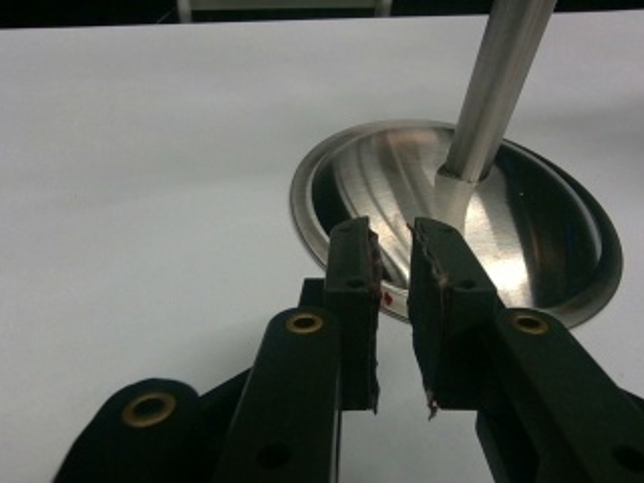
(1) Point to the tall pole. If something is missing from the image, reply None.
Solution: [502, 81]
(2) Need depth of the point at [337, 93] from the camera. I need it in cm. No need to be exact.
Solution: 27
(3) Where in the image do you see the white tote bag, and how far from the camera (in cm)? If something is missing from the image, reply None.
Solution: None
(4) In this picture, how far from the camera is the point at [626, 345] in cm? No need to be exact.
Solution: 14
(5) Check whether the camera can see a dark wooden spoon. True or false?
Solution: False
